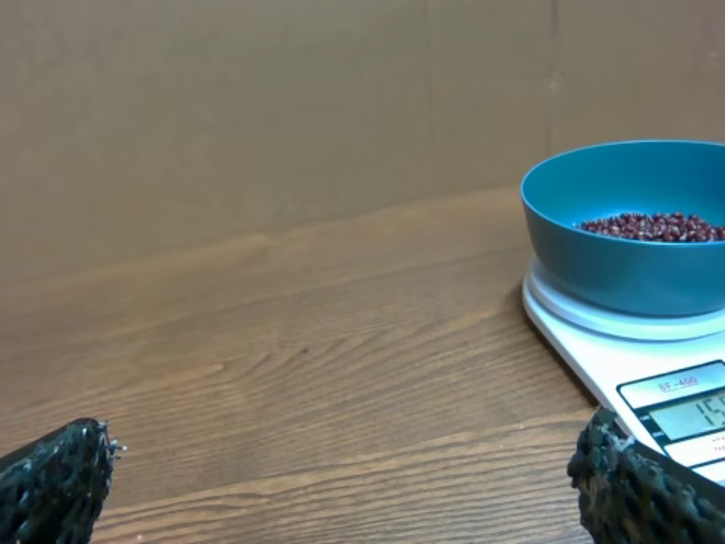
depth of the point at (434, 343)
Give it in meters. Looks like 0.381 m.
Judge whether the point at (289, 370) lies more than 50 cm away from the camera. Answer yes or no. no
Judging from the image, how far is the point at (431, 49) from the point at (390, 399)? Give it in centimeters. Around 39.8 cm.
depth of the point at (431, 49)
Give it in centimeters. It's about 54.5 cm away.
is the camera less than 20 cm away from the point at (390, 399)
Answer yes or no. no
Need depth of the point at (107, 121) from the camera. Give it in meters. 0.536 m, roughly.
